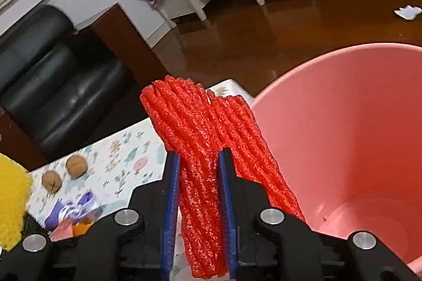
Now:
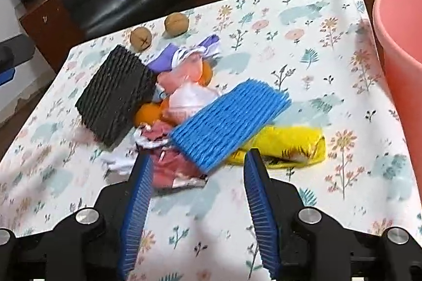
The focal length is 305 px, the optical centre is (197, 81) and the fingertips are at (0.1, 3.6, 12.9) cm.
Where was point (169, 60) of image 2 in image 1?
[56, 218]
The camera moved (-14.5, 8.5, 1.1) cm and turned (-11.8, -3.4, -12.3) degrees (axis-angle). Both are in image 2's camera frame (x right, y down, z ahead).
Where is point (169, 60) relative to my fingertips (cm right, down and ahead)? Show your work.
Match in image 1: (56, 218)
Lens distortion: too large to triangulate
Depth: about 33.7 cm
Right of the camera = (x - centre x) * depth / focal length = (169 - 197) * 33.7 / 305 = -3.1 cm
Down from the camera = (y - centre y) * depth / focal length = (60 - 81) * 33.7 / 305 = -2.3 cm
From the fingertips = (right, down, depth) - fingertips = (-3.1, -2.3, 33.7) - (0.1, 3.6, 12.9) = (-3.2, -5.9, 20.8) cm
Between the fingers? no
